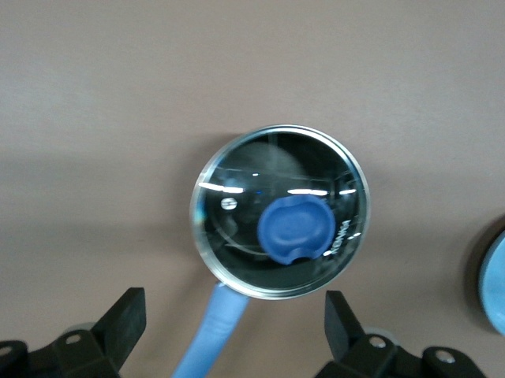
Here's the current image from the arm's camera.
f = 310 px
Direction to move the gripper sideways, toward the blue handle: left.
Along the image's vertical axis, the lid is displaced from the blue handle in this direction: up.
